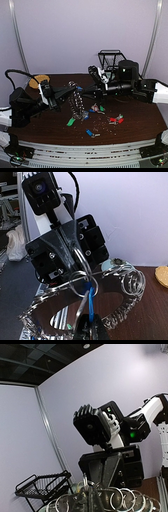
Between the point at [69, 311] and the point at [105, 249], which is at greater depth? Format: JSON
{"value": "point at [69, 311]"}
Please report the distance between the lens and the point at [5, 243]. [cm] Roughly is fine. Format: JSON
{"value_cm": 244}
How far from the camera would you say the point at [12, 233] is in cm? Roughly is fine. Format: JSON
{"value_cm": 65}
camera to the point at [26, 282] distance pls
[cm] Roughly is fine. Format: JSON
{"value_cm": 55}
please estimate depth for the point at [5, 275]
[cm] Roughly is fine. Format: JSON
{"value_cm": 57}
